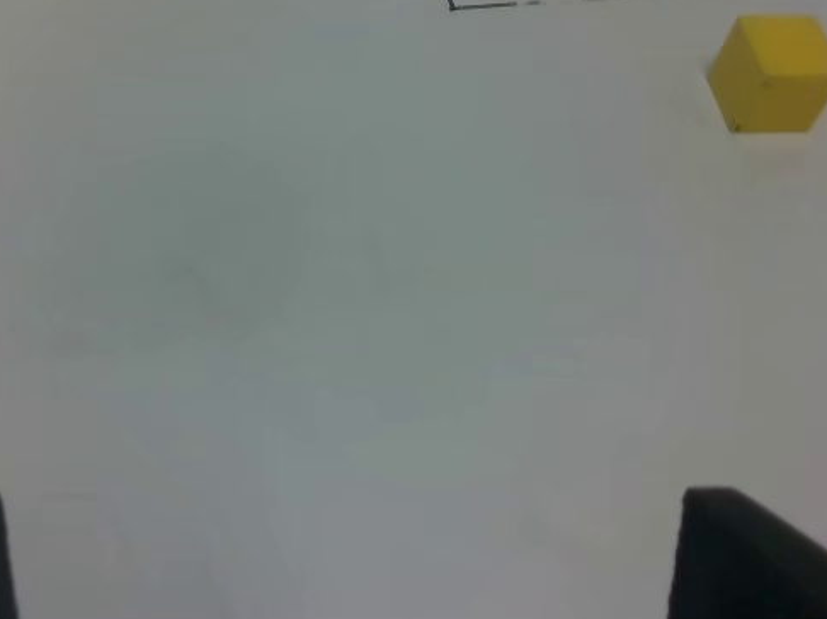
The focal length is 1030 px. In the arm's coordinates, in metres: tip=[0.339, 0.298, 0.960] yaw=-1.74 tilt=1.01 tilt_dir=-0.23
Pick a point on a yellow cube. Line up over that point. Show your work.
Yellow cube: at (778, 72)
Spot straight below the gripper: below the image
Gap right in the image ≈ 0.209 m
Gap up in the image ≈ 0.274 m
Image right, in the arm's axes = (cos(yaw), sin(yaw)) = (cos(-1.74), sin(-1.74)) = (-0.168, -0.986)
Image up, in the arm's axes = (-sin(yaw), cos(yaw)) = (0.986, -0.168)
Move = gap right × image right + gap up × image up = 0.209 × (-0.168, -0.986) + 0.274 × (0.986, -0.168) = (0.235, -0.252) m
New position = tip + move = (0.339, 0.298) + (0.235, -0.252) = (0.574, 0.046) m
Length of the move = √(0.235² + (-0.252)²) = 0.345 m
Lined up before the move (within 0.02 m)? 0.345 ≥ 0.02, so no
